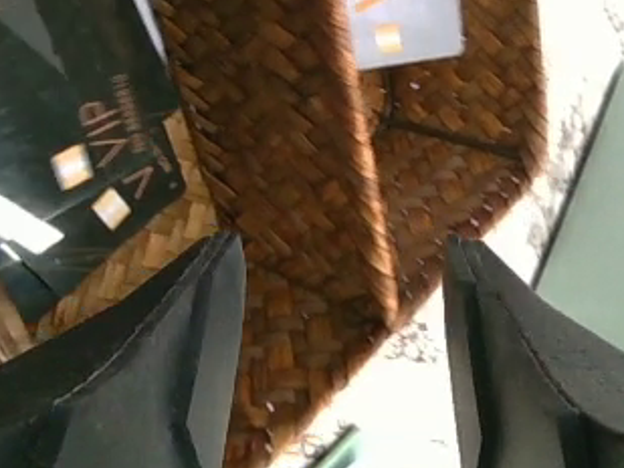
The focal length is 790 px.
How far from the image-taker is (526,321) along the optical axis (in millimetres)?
101

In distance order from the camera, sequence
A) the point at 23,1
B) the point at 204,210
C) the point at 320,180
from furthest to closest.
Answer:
the point at 204,210, the point at 320,180, the point at 23,1

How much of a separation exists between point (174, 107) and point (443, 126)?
0.11 metres

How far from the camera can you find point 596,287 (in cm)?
47.8

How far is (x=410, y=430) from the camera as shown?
1.467 ft

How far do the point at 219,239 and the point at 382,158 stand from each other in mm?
177

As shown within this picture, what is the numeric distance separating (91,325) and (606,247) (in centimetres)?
43.1

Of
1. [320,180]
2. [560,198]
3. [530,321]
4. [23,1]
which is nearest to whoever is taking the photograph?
[530,321]

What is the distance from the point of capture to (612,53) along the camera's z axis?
1.647ft

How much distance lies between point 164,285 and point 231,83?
0.12 metres

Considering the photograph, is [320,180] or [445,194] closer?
[320,180]

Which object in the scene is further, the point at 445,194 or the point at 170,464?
the point at 445,194

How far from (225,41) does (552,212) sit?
33.9 cm

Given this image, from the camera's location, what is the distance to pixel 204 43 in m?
0.22

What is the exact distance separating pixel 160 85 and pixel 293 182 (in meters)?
0.05

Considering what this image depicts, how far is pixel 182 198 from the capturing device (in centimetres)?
26.6

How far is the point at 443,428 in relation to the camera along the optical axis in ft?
1.57

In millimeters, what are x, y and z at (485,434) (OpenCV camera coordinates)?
(23, 27, 107)

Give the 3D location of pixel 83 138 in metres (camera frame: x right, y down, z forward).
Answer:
(-0.064, -0.027, 0.227)

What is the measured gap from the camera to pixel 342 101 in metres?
0.20

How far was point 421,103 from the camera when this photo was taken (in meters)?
0.31

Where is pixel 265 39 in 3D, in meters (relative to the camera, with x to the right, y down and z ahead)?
(-0.012, -0.051, 0.205)

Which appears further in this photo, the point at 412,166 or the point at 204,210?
the point at 412,166
